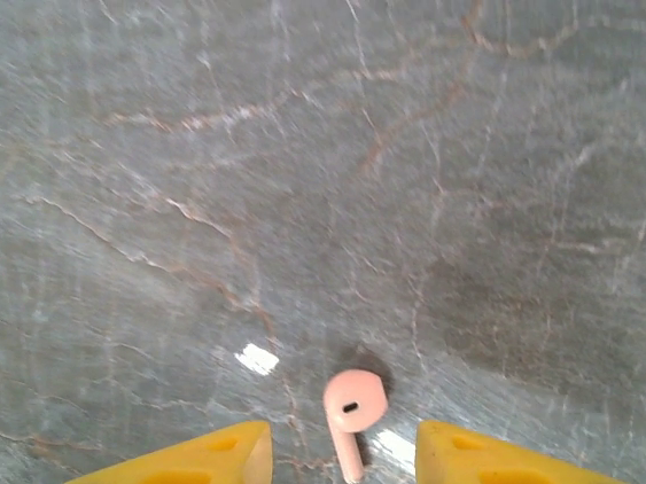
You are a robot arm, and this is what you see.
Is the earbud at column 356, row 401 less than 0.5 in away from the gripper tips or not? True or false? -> False
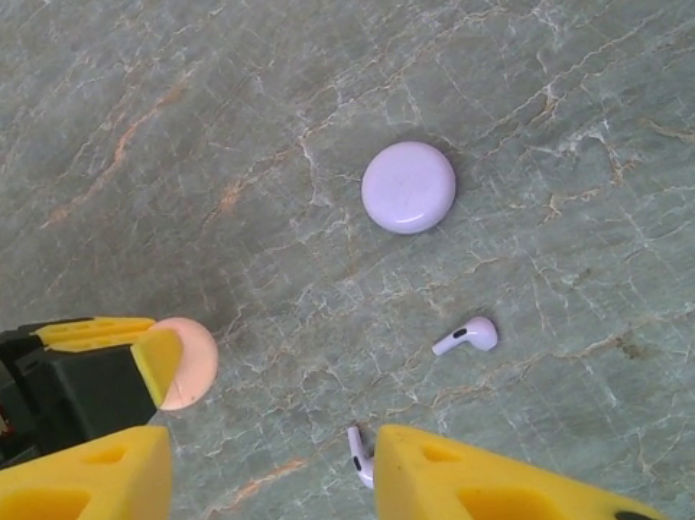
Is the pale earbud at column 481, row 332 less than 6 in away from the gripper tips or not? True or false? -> False
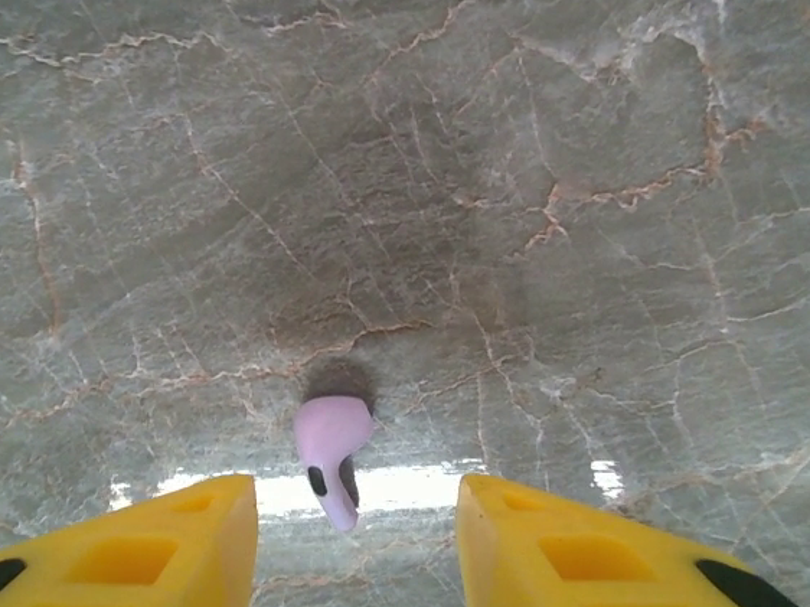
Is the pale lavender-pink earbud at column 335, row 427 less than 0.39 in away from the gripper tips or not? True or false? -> False
